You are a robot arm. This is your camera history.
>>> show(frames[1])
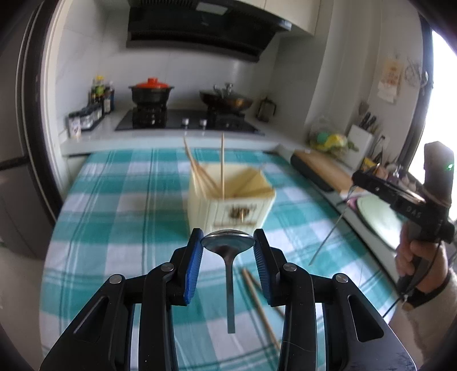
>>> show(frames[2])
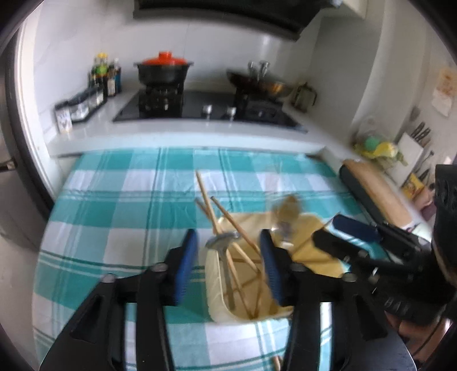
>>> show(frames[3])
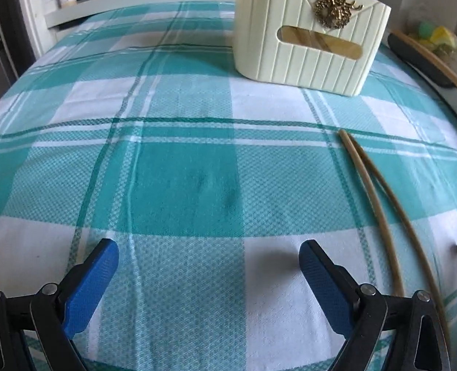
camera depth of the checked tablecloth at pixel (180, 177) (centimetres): 14.1
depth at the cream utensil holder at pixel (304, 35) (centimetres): 17.3
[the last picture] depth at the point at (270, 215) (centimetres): 13.2
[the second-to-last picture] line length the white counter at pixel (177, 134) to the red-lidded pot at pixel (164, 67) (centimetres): 29.9
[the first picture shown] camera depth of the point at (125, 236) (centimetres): 33.1
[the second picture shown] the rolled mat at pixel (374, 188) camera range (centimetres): 43.2
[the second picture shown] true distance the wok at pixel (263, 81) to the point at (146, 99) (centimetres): 45.4
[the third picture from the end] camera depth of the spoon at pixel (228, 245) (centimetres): 11.4
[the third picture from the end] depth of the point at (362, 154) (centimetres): 77.8
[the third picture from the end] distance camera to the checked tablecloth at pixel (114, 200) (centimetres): 40.5
